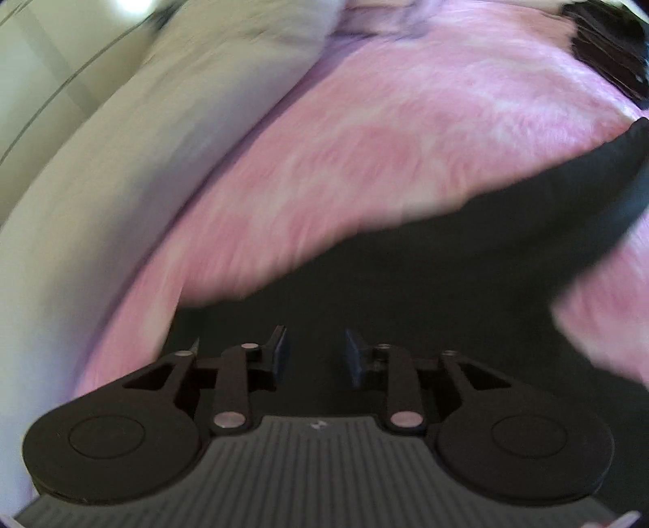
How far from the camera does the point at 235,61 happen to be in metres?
0.335

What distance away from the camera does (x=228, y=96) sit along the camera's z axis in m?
0.326

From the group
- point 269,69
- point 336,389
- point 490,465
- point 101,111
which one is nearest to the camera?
point 490,465

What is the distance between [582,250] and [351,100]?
32.3cm

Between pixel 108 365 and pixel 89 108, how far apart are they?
1.563m

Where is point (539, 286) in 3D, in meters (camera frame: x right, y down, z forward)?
(0.164, 0.016, 0.190)

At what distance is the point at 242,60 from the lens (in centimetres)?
33.6

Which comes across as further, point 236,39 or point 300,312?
point 236,39

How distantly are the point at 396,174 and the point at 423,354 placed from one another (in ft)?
0.562

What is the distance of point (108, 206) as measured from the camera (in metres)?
0.268

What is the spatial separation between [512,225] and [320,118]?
262 millimetres

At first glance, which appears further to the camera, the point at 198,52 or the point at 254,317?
the point at 198,52

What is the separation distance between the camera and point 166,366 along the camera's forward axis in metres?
0.086

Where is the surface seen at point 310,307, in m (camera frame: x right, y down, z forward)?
(-0.010, 0.033, 0.241)

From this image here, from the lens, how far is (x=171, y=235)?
33.3cm

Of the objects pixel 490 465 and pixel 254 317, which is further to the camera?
pixel 254 317

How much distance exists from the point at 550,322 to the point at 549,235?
0.076 meters

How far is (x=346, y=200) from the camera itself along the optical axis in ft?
0.933

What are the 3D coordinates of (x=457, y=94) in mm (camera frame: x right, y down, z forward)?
(170, -217, 319)

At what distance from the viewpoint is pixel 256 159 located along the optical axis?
0.354 meters

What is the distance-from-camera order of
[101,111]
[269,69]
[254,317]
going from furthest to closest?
[101,111] > [269,69] > [254,317]

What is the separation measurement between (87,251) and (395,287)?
0.312 m

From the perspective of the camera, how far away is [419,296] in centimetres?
22.0
